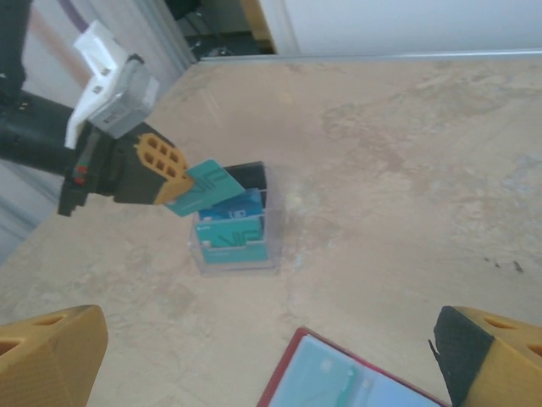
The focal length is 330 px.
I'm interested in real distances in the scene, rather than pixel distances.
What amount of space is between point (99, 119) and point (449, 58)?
53.0cm

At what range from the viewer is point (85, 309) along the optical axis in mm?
87

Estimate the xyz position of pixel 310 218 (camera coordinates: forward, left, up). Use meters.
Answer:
(0.429, -0.053, -0.022)

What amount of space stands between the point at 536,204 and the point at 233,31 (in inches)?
113.80

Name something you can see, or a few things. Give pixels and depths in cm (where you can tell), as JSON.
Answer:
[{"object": "thin teal card", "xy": [207, 180], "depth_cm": 32.2}, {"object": "clear plastic card box", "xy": [233, 238]}]

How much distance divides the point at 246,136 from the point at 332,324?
1.188ft

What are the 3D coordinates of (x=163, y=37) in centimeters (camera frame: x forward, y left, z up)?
(82.9, 26.3, 40.9)

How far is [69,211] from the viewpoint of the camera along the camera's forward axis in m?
0.266

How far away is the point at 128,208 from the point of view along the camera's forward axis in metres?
0.581

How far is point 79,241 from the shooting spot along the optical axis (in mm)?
573

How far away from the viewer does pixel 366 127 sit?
0.495 meters

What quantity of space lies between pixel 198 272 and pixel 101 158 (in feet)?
0.759

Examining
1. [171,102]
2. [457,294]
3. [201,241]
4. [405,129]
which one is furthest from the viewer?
[171,102]

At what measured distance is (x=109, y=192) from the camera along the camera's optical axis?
11.41 inches

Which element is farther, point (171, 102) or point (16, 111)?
point (171, 102)

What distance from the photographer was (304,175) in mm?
480

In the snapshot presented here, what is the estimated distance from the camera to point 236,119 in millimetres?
629

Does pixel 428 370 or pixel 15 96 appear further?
pixel 428 370
